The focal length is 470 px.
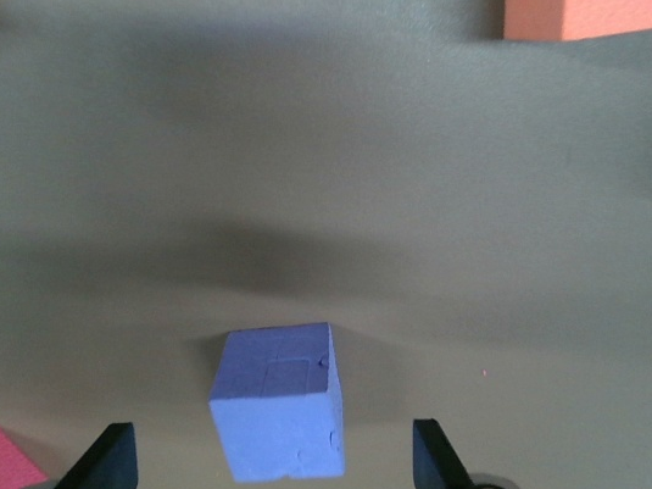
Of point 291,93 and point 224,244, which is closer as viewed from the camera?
point 291,93

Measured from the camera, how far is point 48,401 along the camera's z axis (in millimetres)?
303

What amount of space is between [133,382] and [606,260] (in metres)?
0.284

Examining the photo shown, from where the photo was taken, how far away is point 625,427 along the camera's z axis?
0.297 meters

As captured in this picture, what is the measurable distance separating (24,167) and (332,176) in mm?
158

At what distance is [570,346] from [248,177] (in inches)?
8.07

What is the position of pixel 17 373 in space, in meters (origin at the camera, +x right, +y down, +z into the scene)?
(-0.200, 0.084, 0.294)

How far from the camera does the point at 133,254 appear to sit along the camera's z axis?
0.255 metres

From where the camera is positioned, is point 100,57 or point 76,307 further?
point 76,307

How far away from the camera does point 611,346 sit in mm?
272

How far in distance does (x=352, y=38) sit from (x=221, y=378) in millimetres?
174

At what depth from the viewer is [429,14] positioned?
0.205 m

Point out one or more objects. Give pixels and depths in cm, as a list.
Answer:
- purple block [277,400]: 22.1 cm

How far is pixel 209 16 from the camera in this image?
20.6 cm

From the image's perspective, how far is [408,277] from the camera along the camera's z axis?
0.258 m

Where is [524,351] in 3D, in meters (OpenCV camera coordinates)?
(0.115, 0.062, 0.276)

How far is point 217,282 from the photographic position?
0.859ft
